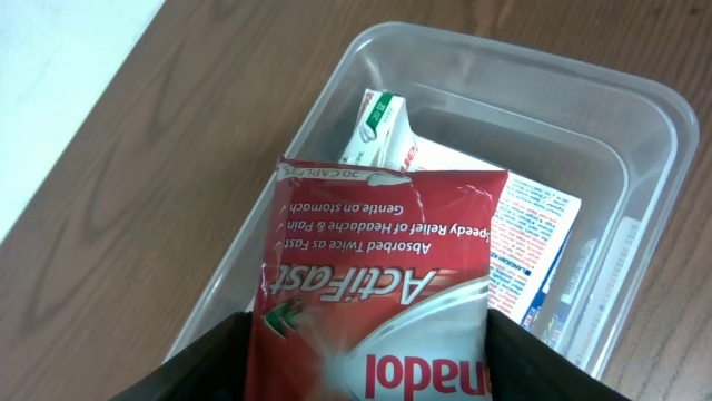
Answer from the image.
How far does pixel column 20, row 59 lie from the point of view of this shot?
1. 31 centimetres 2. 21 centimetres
1
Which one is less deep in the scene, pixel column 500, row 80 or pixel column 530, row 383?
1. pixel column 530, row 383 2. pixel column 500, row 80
1
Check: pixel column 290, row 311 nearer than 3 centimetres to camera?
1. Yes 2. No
2
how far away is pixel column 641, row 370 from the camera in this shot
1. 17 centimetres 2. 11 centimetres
1
